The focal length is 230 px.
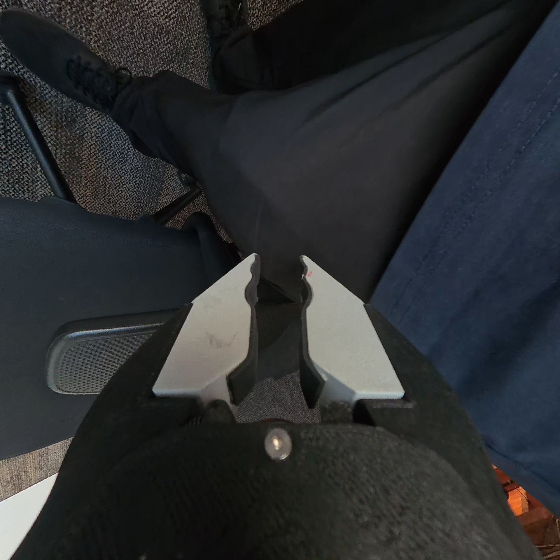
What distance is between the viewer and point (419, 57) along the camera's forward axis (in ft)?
0.487

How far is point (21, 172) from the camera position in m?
0.547

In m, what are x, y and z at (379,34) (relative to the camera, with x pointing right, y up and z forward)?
(0.092, 0.227, 0.217)

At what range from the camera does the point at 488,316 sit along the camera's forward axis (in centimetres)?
9.0

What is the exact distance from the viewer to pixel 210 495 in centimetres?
4.3

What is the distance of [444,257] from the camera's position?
0.092 meters

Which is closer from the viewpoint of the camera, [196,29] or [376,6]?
[376,6]

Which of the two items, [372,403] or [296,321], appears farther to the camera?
[296,321]

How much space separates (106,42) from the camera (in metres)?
0.503

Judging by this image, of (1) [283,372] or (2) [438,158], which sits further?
(1) [283,372]

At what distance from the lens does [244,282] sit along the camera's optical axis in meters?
0.106

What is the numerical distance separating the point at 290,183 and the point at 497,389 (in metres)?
0.179

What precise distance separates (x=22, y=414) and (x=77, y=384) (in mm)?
399

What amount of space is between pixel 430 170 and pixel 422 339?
0.300ft

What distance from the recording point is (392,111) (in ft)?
0.469

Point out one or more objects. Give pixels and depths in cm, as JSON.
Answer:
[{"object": "navy garment", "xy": [484, 242], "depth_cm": 8.3}, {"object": "black shoe", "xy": [54, 51], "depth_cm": 43.6}, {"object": "dark trouser leg", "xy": [318, 181], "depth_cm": 15.6}]

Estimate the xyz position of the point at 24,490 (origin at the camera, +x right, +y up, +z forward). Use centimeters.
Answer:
(-135.7, -111.7, 124.5)

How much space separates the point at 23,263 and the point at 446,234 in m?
0.395
